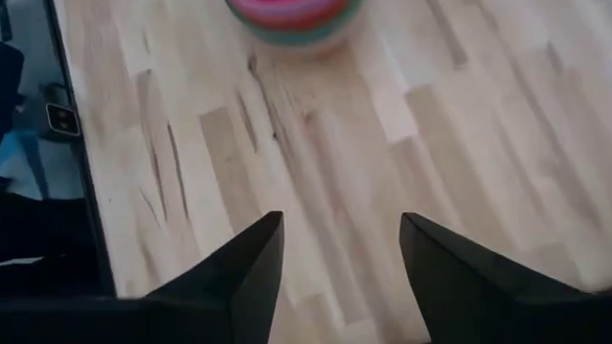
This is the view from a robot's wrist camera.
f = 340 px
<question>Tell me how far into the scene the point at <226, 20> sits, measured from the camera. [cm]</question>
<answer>48.4 centimeters.</answer>
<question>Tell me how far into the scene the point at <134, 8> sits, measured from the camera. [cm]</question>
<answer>52.4 centimeters.</answer>
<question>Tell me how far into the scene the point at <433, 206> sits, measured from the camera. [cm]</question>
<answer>38.8 centimeters.</answer>
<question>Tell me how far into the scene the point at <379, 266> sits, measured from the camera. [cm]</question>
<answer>39.2 centimeters.</answer>
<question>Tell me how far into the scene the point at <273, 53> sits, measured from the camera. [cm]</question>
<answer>46.1 centimeters.</answer>
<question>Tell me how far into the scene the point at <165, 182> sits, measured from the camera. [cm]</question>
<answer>46.9 centimeters.</answer>
